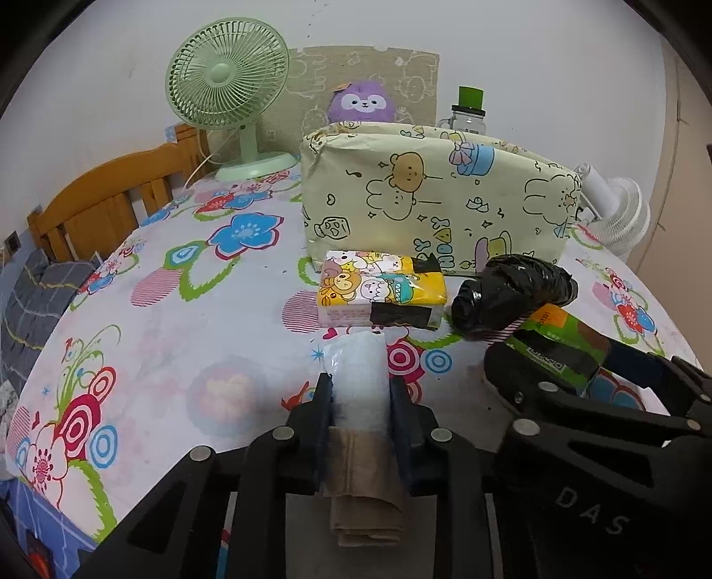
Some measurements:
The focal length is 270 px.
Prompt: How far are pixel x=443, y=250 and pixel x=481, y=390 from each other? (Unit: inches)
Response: 3.7in

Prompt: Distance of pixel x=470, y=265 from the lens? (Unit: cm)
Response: 18.0cm

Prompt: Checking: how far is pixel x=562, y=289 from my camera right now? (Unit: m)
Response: 0.131m

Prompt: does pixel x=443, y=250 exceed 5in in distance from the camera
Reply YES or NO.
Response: YES

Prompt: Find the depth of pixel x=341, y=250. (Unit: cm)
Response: 17.8cm

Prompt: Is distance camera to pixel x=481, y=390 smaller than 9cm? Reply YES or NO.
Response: NO

